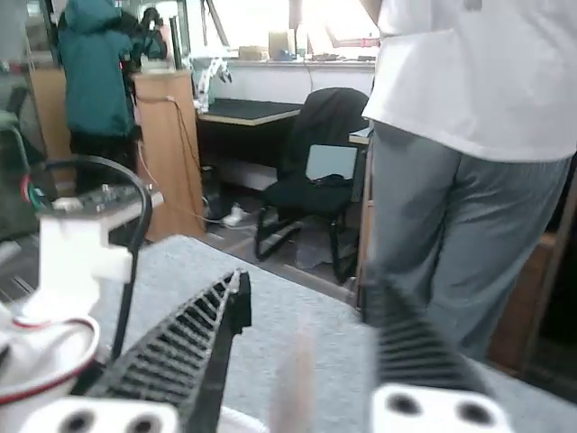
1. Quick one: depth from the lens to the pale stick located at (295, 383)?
0.433 meters
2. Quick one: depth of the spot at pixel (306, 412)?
0.402 meters
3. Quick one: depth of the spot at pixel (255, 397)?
0.417 meters
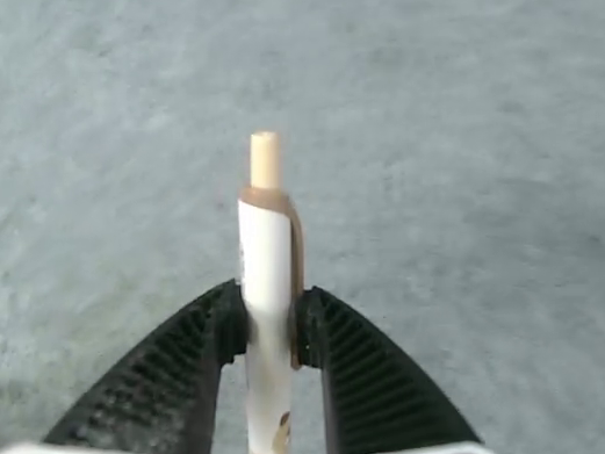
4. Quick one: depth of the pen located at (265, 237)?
0.122 meters
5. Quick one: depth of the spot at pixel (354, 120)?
0.264 meters
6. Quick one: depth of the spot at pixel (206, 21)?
0.287 meters
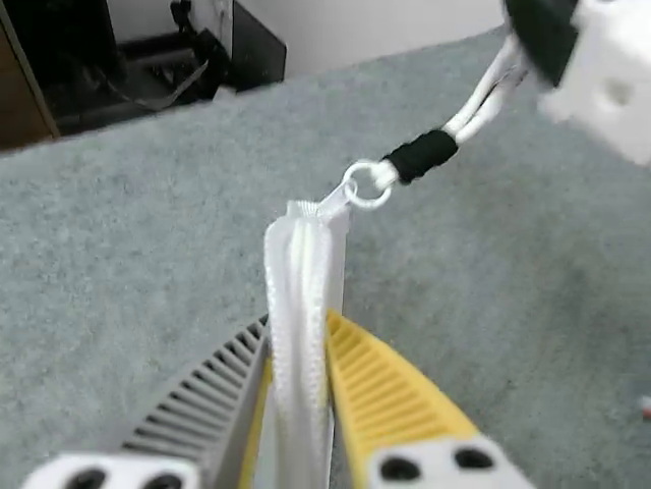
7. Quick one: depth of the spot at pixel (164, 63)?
1.620 meters
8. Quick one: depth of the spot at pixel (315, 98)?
0.523 meters
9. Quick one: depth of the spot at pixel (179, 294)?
0.354 meters
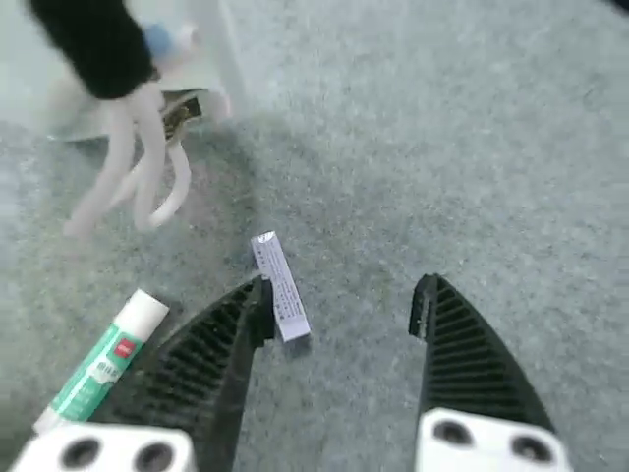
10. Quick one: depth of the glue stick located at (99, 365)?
0.224 meters
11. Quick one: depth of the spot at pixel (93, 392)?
0.221 meters
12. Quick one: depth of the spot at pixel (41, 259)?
0.248 meters
